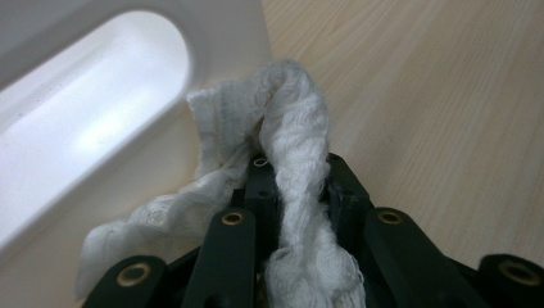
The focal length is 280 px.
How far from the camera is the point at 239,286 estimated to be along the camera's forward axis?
0.166 feet

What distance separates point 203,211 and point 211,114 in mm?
35

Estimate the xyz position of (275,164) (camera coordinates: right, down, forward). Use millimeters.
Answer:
(1, 4, 94)

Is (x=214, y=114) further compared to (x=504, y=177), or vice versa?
(x=504, y=177)

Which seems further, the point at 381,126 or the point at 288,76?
the point at 381,126

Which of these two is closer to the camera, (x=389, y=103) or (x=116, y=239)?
(x=116, y=239)

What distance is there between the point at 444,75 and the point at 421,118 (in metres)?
0.039

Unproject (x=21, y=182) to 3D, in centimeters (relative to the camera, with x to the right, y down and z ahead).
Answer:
(-17.7, 2.0, 19.5)

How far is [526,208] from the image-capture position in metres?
0.125

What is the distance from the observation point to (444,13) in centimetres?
20.4

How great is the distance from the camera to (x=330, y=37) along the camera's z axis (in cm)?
21.6

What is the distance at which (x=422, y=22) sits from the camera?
0.204 m

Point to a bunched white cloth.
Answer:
(295, 146)

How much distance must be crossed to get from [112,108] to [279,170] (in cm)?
18.3

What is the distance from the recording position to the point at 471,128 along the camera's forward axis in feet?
0.498

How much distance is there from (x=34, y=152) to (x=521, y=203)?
0.308 metres

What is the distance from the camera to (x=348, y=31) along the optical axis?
0.708 feet

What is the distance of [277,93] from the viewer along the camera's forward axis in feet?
0.324
